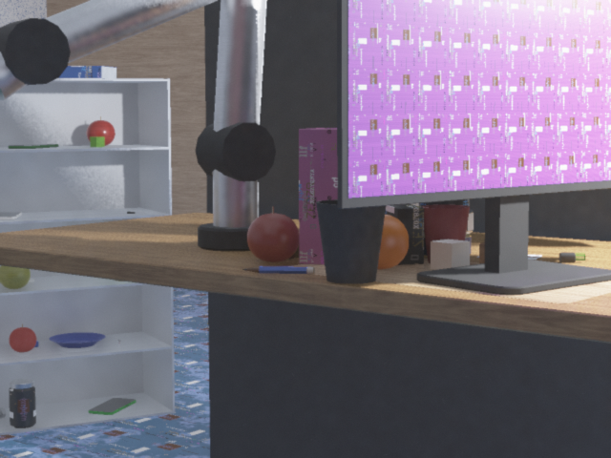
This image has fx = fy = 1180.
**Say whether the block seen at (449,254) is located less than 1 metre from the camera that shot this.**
No.

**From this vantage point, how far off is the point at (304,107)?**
It's 2.35 metres away.

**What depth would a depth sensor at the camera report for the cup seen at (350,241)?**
I'd say 1.46 metres.

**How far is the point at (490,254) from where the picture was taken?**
Maybe 1.49 metres.

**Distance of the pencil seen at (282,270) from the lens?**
Maybe 1.56 metres.

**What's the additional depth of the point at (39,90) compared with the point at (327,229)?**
Approximately 1.86 metres.

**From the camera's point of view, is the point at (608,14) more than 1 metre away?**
Yes.

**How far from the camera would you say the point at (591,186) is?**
1.58 metres or so.

